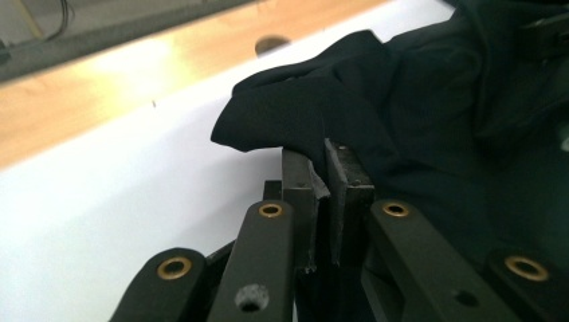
[request] how much further back is pixel (23, 98) compared to pixel (195, 197)
In cm, please.
[reply] 4.3
[request] Tell me the distance from the viewpoint to pixel (78, 103). In cm, please.
[reply] 25.5
[request] Is pixel (57, 78) farther from the camera than pixel (185, 27)? Yes or no?
[reply] No
[request] Can you tell how far pixel (239, 19) is from the camera? In cm, please.
[reply] 35.5
[request] is pixel (173, 192) closer than 43 cm to the camera
Yes or no?
[reply] Yes
